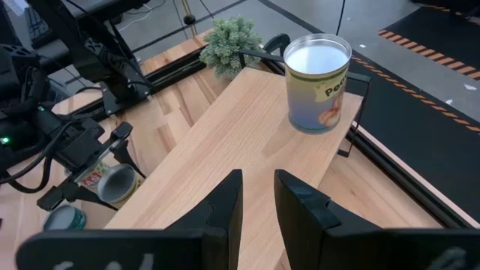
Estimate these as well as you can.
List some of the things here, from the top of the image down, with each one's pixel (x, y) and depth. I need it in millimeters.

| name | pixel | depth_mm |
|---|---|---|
| green potted plant | [227, 37] | 538 |
| small tin can | [317, 64] | 244 |

